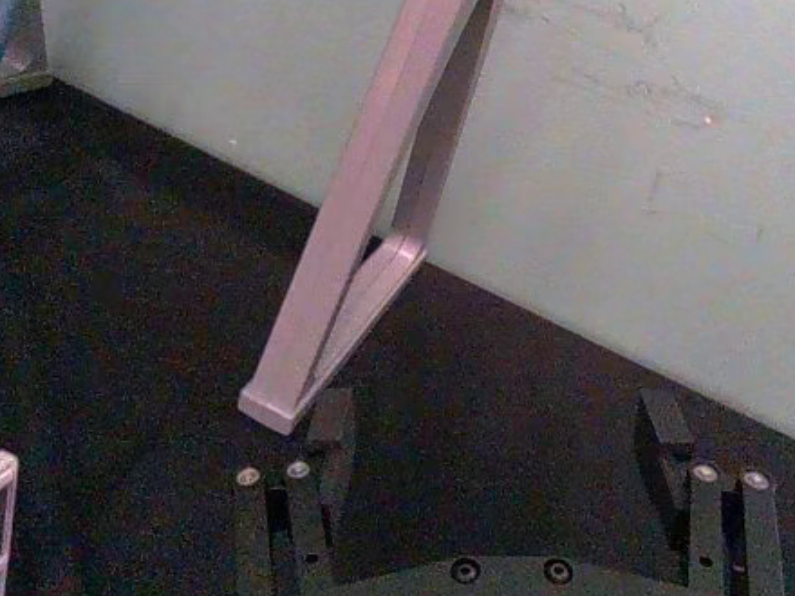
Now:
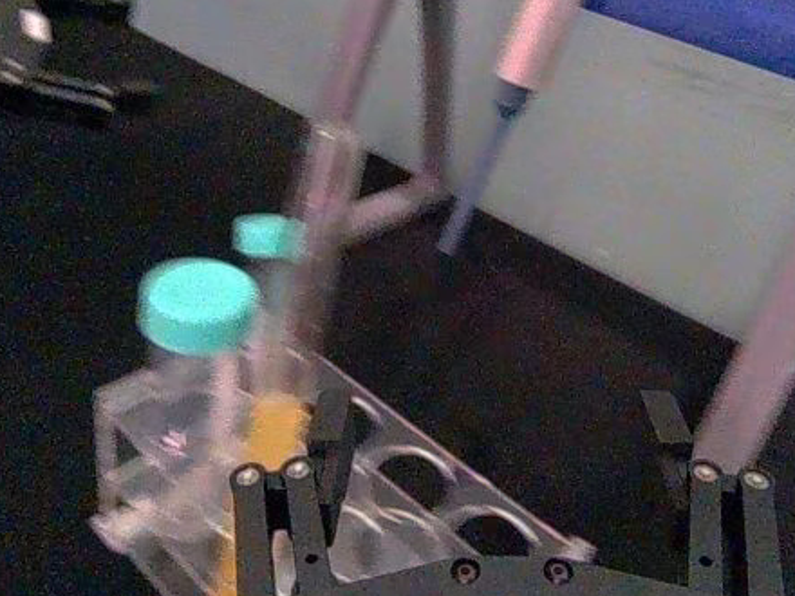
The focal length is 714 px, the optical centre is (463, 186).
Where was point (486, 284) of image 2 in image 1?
[74, 175]
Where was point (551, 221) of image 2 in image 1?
[175, 108]
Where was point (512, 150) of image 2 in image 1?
[124, 23]
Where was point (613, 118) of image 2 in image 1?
out of view
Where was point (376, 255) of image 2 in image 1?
out of view
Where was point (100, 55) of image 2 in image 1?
out of view
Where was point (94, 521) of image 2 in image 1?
out of view
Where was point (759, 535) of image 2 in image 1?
on the gripper
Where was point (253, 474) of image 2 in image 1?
on the gripper
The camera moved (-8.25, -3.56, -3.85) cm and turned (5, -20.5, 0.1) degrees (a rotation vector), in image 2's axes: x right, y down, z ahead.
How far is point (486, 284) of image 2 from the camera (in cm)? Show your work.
Match in image 1: (74, 175)
Lens distortion: small
Without the rotation = (74, 175) rotated by (-5, 20.5, -0.1) degrees = (361, 236)
Parallax in x = 361 − 486 = -125 px
Pixels from centre = 361 − 463 = -102 px
Depth = (focal length × move right − pixels from centre × move ahead) ÷ parallax = (714 × (-8.25) − (-102) × (-3.85)) ÷ (-125) = (-5890.5 − 392.7) ÷ (-125) = -6283.2 ÷ (-125) = 50.3 cm
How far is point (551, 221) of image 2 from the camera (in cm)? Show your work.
Match in image 1: (175, 108)
Lens distortion: small
Without the rotation = (175, 108) rotated by (-5, 20.5, -0.1) degrees = (446, 175)
Parallax in x = 446 − 551 = -105 px
Pixels from centre = 446 − 463 = -17 px
Depth = (focal length × move right − pixels from centre × move ahead) ÷ parallax = (714 × (-8.25) − (-17) × (-3.85)) ÷ (-105) = (-5890.5 − 65.45) ÷ (-105) = -5955.95 ÷ (-105) = 56.7 cm
